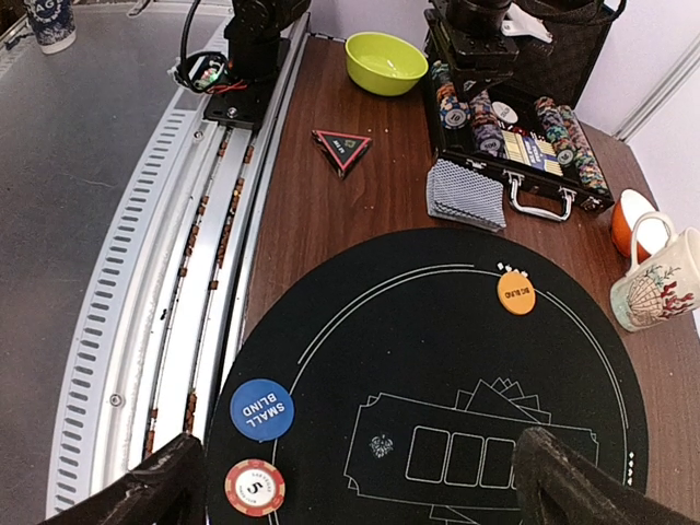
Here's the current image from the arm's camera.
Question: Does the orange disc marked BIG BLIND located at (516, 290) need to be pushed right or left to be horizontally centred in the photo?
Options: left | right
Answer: left

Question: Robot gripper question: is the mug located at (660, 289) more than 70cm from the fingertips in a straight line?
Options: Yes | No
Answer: No

